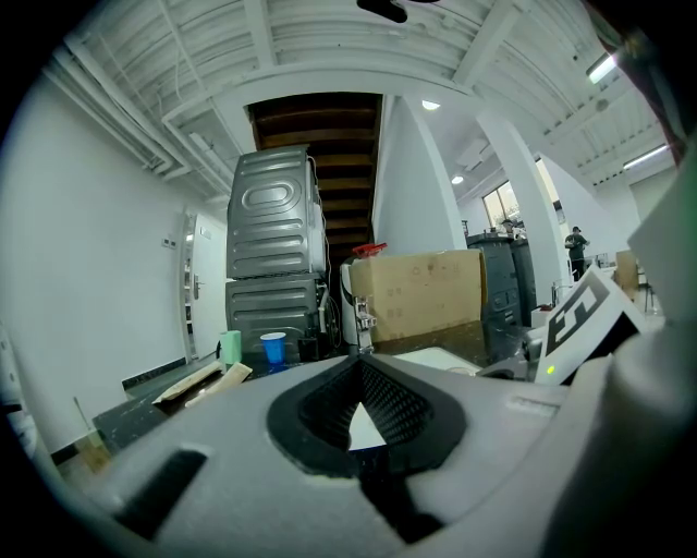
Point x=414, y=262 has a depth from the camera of 56.8 centimetres.
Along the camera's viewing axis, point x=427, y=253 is 57.7 centimetres out.
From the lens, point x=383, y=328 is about 56.0 centimetres away.
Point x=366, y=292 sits 62.5 centimetres from the camera.
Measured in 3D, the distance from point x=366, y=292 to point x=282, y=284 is 42.1 centimetres.
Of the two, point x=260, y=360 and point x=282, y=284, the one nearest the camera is point x=260, y=360.
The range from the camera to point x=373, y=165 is 158.3 centimetres.
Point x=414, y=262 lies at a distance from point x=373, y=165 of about 153.4 centimetres.
